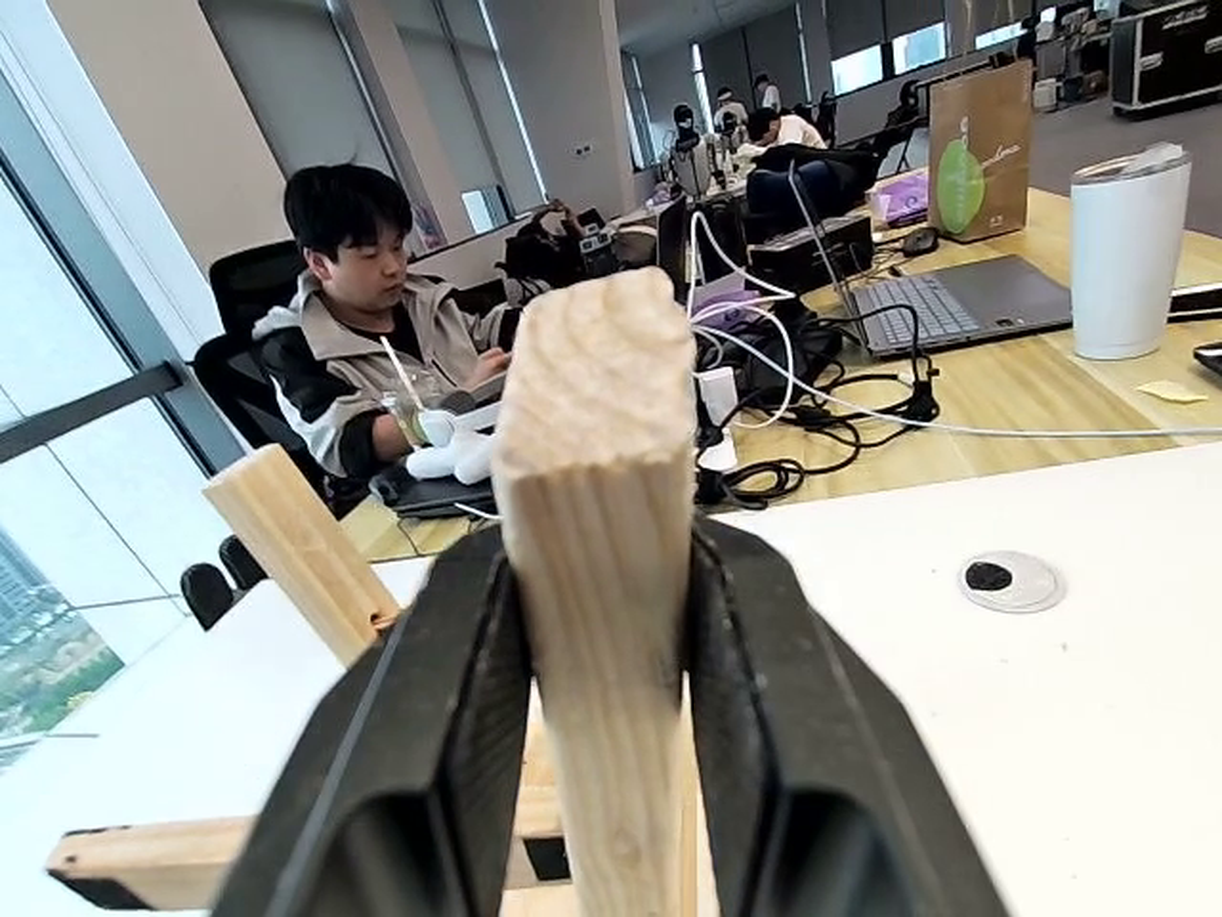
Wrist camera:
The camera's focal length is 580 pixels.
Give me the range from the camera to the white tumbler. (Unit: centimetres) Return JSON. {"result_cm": 50.3}
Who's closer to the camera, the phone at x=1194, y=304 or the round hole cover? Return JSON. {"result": "round hole cover"}
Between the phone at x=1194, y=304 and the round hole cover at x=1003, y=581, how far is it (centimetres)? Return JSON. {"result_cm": 49.2}
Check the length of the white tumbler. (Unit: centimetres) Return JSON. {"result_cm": 17.9}
